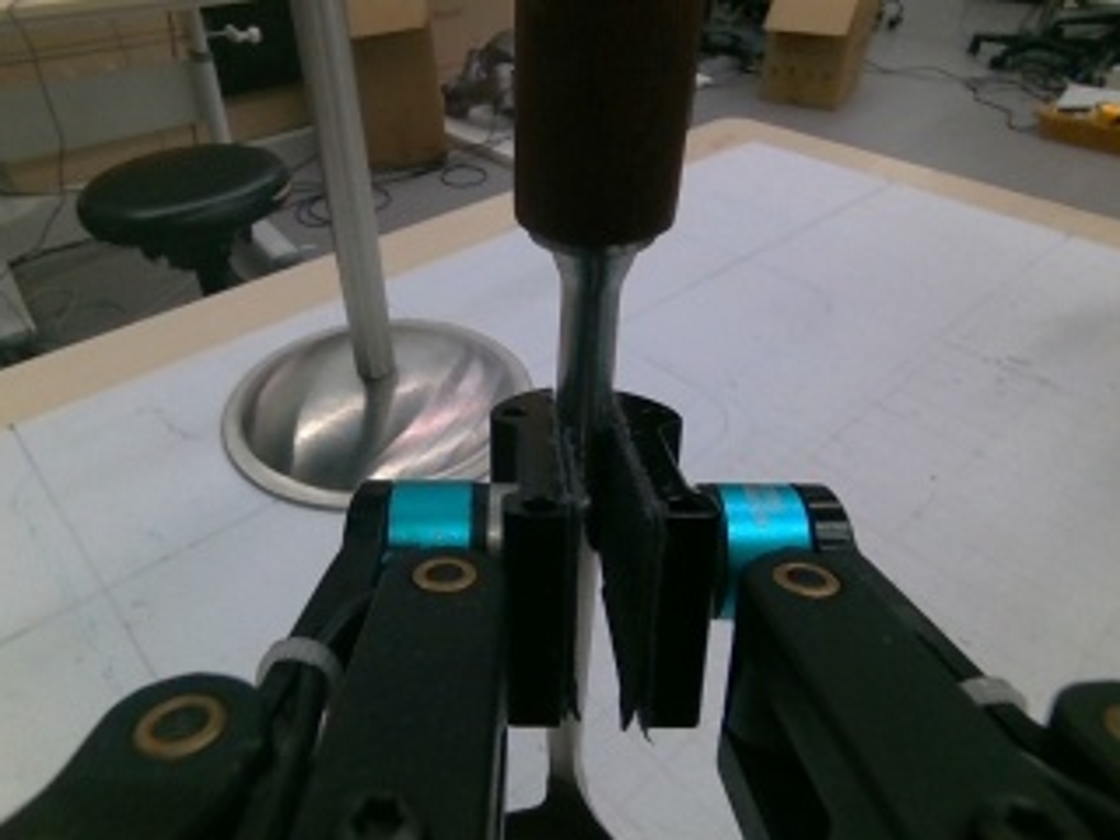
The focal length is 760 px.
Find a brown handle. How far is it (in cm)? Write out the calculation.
Pixel: (603, 50)
Edge pixels: (516, 124), (687, 124)
Span in the image = 687 − 516 = 171 px
Physical span ≈ 2.0 cm
Depth = focal length × physical span / span in the image = 760 × 2.0 / 171 = 8.9 cm
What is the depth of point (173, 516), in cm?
31.4
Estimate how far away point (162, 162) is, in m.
1.197
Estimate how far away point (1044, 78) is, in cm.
311.0
